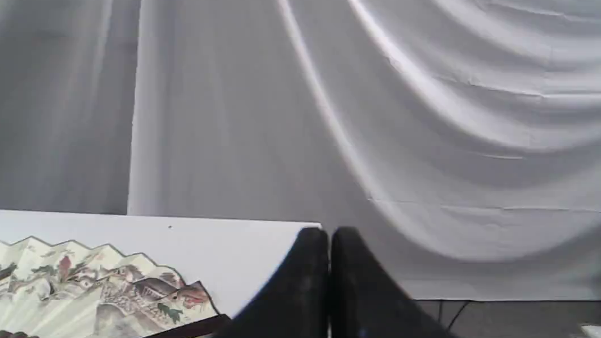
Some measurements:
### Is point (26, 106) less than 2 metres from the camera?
Yes.

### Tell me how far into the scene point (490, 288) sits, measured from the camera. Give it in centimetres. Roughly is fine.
207 centimetres.

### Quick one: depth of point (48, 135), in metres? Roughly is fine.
1.59 metres.

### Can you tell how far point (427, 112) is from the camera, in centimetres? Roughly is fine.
174 centimetres.

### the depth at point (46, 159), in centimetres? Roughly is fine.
162 centimetres.

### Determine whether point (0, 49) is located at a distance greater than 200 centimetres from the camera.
No.

